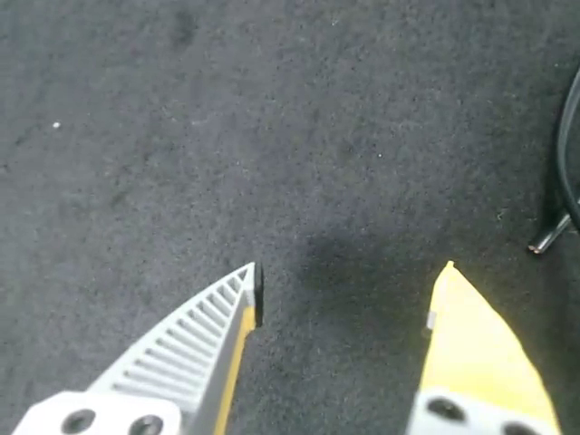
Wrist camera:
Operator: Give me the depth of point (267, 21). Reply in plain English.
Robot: Seen from the camera, point (267, 21) lies at a depth of 14.0cm.
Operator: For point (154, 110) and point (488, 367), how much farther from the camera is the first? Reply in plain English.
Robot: Along the viewing axis, point (154, 110) lies beyond point (488, 367) by 6.2cm.
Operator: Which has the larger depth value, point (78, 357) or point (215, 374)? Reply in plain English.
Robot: Of point (78, 357) and point (215, 374), the one with the larger depth is point (78, 357).
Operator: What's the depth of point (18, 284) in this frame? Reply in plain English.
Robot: Measured from the camera, point (18, 284) is 15.0cm away.
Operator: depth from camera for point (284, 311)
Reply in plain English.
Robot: Looking through the camera, point (284, 311) is about 14.5cm away.
